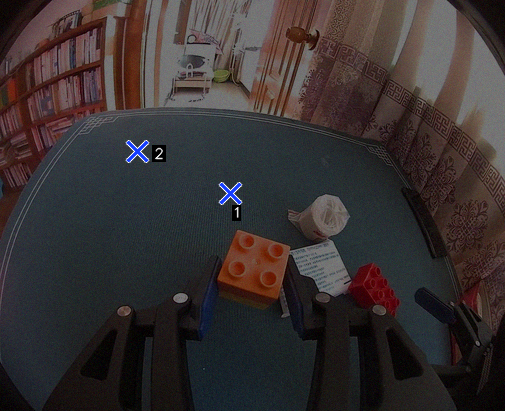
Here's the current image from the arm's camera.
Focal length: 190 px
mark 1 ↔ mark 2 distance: 14.9 cm
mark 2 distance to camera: 22.6 cm
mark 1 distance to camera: 21.2 cm
